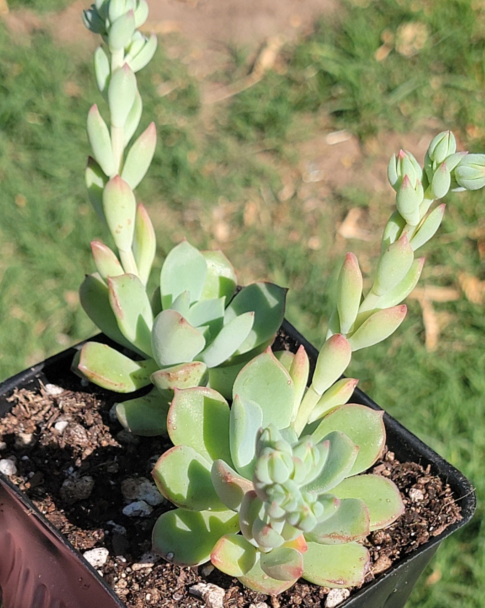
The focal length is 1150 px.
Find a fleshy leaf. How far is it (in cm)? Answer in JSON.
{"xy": [191, 534], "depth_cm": 30.6}
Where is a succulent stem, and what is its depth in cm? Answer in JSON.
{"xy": [305, 409], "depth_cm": 32.2}
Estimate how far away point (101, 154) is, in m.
0.330
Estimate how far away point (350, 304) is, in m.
0.298
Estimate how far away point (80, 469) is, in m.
0.346
